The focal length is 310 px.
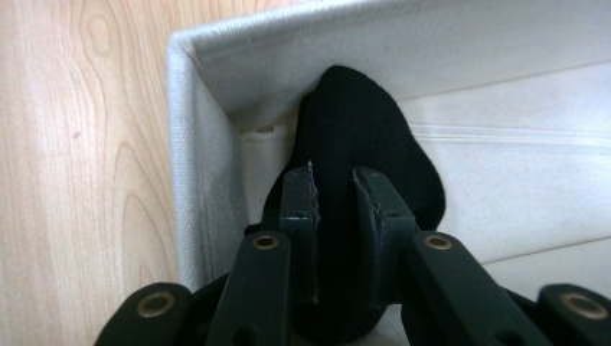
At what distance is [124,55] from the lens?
0.590 ft

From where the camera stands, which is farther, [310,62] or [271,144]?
[271,144]

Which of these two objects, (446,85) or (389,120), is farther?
(446,85)

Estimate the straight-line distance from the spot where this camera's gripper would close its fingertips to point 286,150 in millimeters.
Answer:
67

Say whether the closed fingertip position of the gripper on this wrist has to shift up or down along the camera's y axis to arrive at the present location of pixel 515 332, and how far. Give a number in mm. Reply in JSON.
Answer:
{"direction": "down", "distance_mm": 17}

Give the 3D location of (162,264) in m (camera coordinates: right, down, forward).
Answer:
(-0.077, 0.049, 0.167)

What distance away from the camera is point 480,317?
48mm

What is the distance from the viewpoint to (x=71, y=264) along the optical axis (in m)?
0.166

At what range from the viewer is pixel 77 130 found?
0.174m

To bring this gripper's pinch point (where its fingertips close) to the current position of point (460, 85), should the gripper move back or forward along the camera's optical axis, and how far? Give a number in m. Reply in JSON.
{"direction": "forward", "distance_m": 0.059}

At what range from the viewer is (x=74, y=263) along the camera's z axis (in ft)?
0.545

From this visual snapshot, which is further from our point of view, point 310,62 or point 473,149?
point 473,149

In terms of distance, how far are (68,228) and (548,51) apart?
0.849ft

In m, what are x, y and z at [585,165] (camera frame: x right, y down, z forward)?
(0.161, -0.004, 0.178)

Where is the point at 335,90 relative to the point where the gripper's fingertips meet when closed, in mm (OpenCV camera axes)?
(1, -34, -8)

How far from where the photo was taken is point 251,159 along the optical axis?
0.171 metres

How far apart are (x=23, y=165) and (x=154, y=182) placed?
0.238 feet

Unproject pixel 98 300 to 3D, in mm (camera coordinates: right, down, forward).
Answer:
(-109, 68, 164)

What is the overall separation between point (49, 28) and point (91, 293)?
6.01 inches

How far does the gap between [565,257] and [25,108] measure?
31.3cm

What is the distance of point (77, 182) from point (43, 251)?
0.040 metres

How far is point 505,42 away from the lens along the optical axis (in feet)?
0.432

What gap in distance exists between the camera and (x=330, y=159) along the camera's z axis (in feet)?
0.333

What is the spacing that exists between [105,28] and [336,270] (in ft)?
0.623

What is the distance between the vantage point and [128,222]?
0.556 feet
